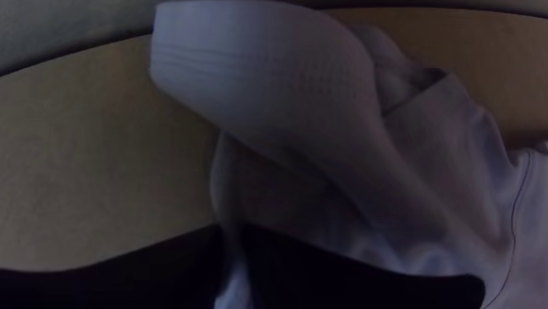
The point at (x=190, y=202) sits 117 millimetres from the camera.
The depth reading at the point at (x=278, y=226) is 116 millimetres.
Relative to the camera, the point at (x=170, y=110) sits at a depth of 127 millimetres.
